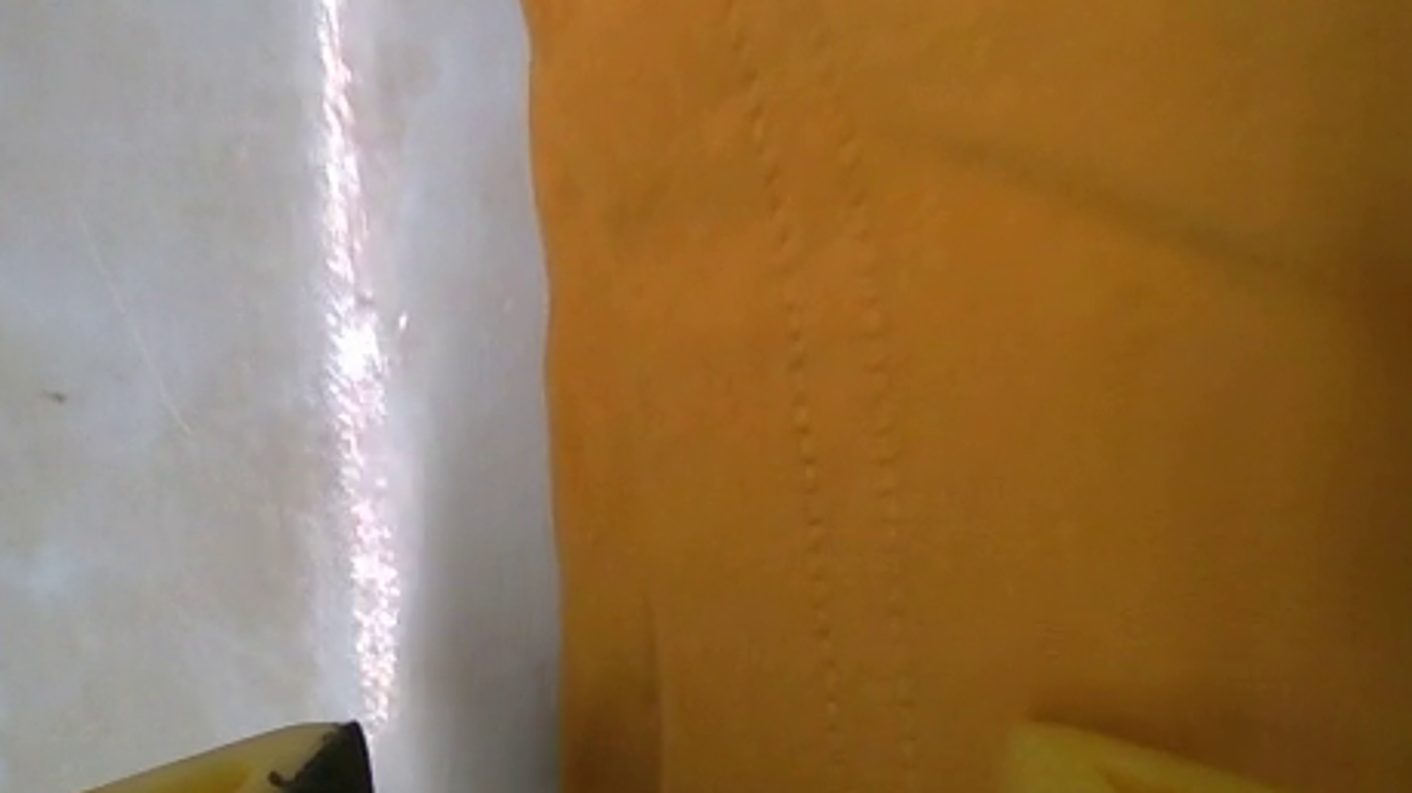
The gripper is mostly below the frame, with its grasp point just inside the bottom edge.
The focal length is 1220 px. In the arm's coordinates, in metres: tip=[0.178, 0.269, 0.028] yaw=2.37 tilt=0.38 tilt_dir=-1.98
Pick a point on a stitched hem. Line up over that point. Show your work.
Stitched hem: at (844, 318)
Going straight down, the gripper lands at: (694, 731)
Offset right in the image ≈ 0.012 m
Offset up in the image ≈ 0.035 m
Image right, in the arm's axes = (cos(yaw), sin(yaw)) = (cos(2.37), sin(2.37)) = (-0.717, 0.697)
Image up, in the arm's axes = (-sin(yaw), cos(yaw)) = (-0.697, -0.717)
Move = offset right * image right + offset up * image up = 0.012 * (-0.717, 0.697) + 0.035 * (-0.697, -0.717) = (-0.033, -0.017) m
Target = tip + move = (0.178, 0.269) + (-0.033, -0.017) = (0.145, 0.252) m
Length of the move = sqrt((-0.033)^2 + (-0.017)^2) = 0.037 m
Lined up before the move (within 0.02 m)? 0.037 >= 0.02, so no
